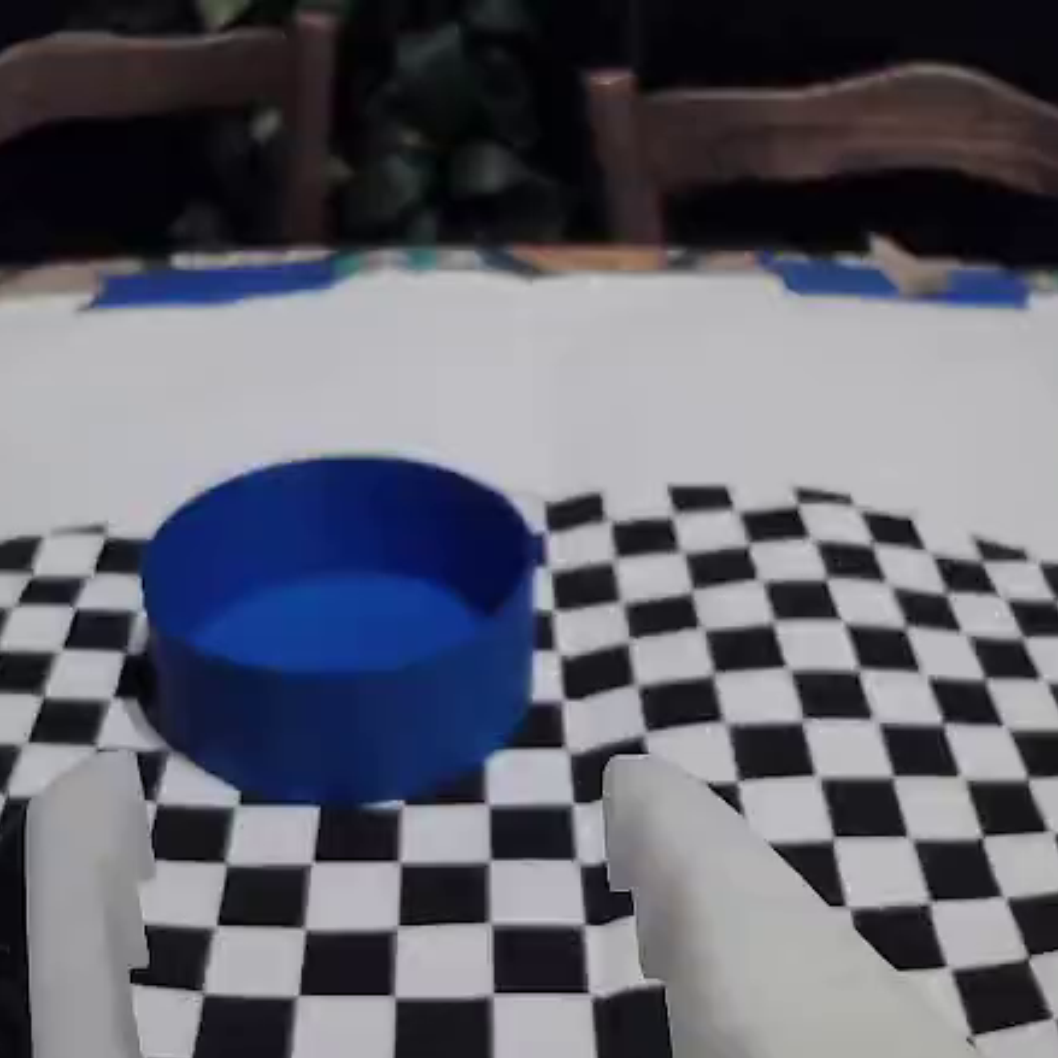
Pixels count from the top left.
Q1. will need to grip the blue round box at <341, 601>, how wide is it
Give it in cm. A rough figure will do. Number only.
A1. 9

Q2. Range to the blue round box at <341, 601> in cm? A rough figure will do. Number only.
A2. 38

